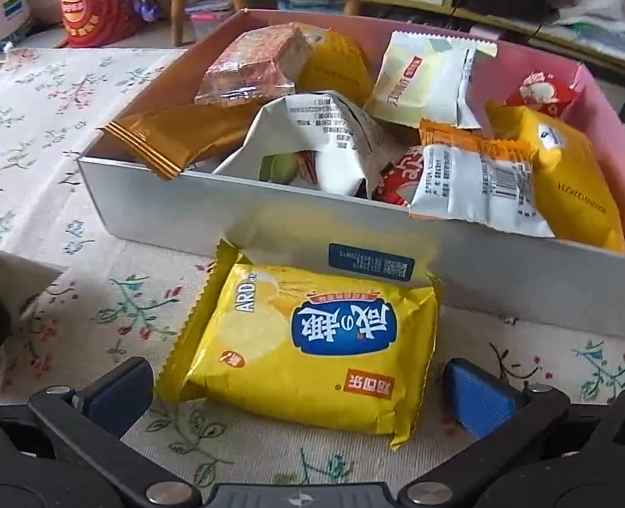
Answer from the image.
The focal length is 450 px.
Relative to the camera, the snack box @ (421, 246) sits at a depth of 15.1 centimetres.
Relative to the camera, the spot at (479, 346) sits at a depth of 15.9 centimetres.
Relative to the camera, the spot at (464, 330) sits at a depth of 16.4 centimetres.
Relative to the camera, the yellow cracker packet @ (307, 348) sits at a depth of 13.7 centimetres.
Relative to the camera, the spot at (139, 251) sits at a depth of 19.2 centimetres.
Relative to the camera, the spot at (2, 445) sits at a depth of 5.7 centimetres.
